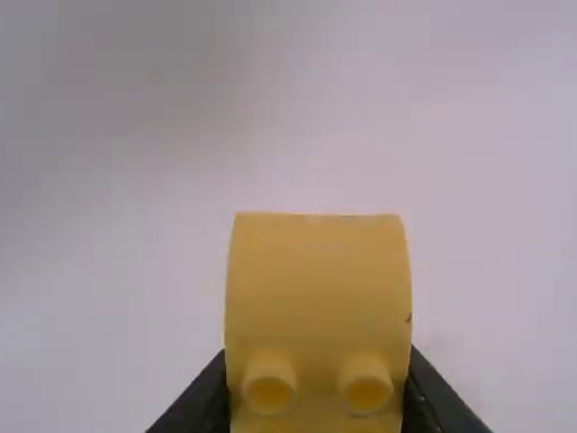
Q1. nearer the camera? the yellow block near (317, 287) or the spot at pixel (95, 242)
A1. yellow block near (317, 287)

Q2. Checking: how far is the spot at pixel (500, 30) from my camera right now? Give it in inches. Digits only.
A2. 7.1

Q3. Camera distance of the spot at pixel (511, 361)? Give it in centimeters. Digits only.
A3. 26.4

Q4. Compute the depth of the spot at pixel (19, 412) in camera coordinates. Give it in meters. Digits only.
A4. 0.208

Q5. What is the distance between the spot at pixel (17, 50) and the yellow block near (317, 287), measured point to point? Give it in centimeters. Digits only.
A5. 14.3

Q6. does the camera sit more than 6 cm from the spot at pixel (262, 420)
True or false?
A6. true

